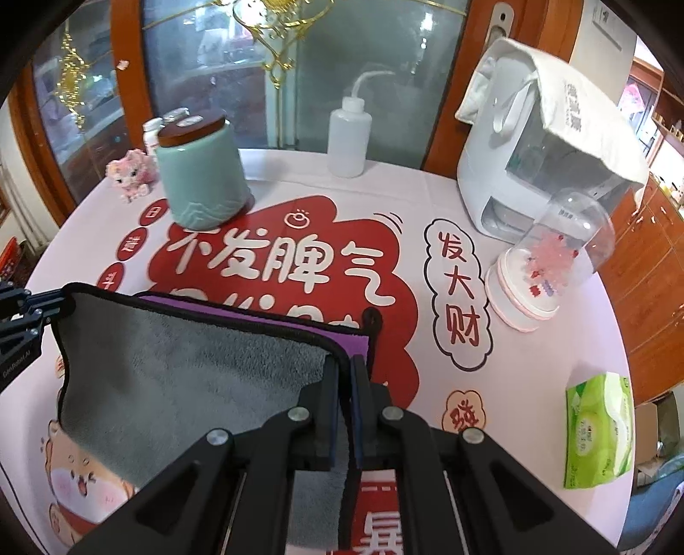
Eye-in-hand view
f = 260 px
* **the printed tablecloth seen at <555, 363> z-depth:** 24.6 cm
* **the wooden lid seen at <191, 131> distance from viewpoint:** 19.9 cm
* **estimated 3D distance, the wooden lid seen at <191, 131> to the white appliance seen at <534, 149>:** 39.3 cm
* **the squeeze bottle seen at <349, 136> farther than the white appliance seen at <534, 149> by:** 11.4 cm
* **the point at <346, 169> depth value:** 38.0 cm
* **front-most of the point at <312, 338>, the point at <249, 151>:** the point at <312, 338>
